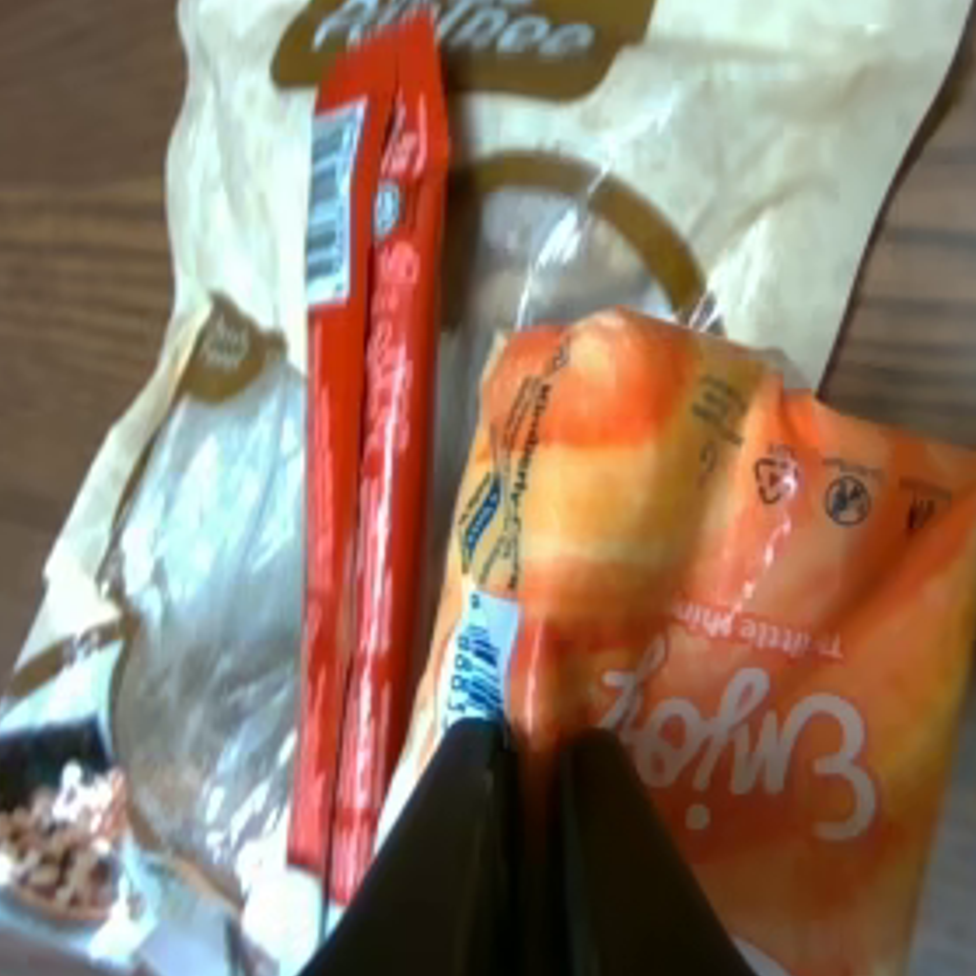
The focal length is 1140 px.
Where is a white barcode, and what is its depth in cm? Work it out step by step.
Pixel: (337, 127)
Endpoints: (325, 303), (338, 111)
Size in the image = √((338 - 325)² + (303 - 111)²) = 192 px
True size ≈ 3.1 cm
Distance = focal length · true size / size in the image = 1140 · 3.1 / 192 = 18.4 cm
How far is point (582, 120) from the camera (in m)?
0.162
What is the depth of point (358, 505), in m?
0.167
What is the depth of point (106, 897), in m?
0.202
